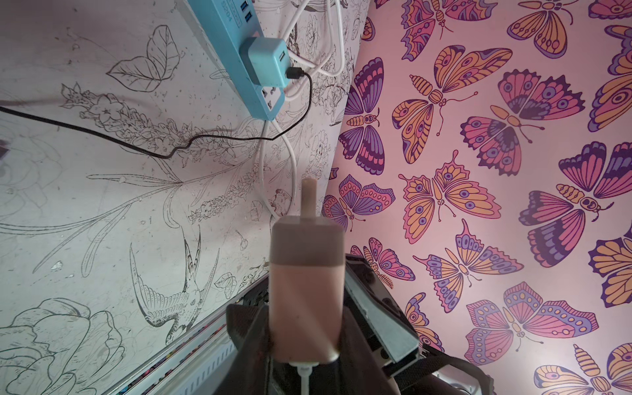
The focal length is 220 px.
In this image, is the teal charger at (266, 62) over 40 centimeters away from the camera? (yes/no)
No.
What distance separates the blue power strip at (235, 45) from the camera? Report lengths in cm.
Roughly 22.8 centimeters from the viewpoint.
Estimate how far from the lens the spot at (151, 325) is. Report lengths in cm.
Somewhere near 26.5 centimeters.
